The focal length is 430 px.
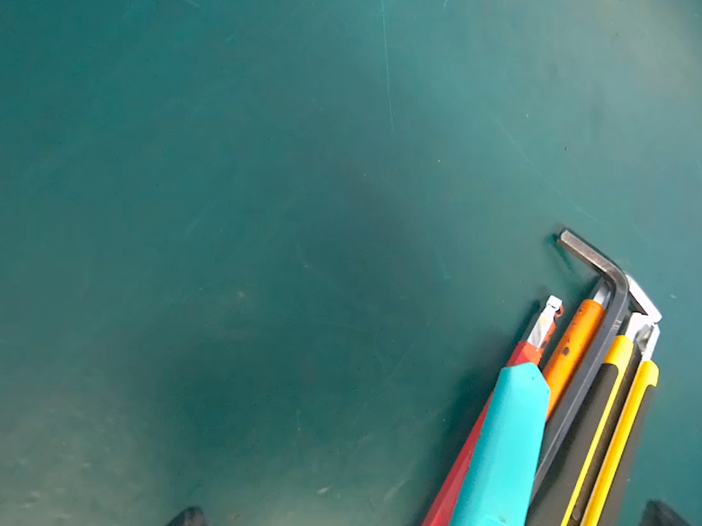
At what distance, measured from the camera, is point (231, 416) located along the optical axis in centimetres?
15.0

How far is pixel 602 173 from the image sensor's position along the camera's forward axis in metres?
0.213

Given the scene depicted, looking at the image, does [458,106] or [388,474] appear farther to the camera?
[458,106]

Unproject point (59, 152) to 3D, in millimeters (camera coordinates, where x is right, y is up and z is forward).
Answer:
(-88, 32, 151)

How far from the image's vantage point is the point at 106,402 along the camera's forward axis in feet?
0.468

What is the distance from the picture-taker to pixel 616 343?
7.07 inches

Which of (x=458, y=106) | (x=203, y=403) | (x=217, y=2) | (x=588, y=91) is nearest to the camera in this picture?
(x=203, y=403)

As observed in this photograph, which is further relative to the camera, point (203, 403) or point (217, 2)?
point (217, 2)

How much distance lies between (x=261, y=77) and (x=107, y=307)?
9.2 cm

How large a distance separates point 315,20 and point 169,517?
0.574ft

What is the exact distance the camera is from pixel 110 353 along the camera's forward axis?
14.5 cm

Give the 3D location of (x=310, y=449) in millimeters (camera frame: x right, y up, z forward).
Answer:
(-13, -61, 154)

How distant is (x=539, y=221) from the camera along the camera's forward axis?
196 mm

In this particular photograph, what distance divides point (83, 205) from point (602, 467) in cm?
20.9

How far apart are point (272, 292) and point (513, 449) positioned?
102 millimetres

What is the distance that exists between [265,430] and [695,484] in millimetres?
219

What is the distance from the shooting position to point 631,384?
0.579 ft

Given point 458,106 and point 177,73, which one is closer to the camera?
point 177,73

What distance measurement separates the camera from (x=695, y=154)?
0.238 m

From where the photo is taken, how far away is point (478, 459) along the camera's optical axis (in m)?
0.149

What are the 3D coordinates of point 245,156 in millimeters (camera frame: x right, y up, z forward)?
(-37, 36, 165)

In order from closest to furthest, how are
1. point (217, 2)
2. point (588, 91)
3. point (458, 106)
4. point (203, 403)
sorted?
point (203, 403) < point (217, 2) < point (458, 106) < point (588, 91)

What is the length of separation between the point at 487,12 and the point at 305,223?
142mm
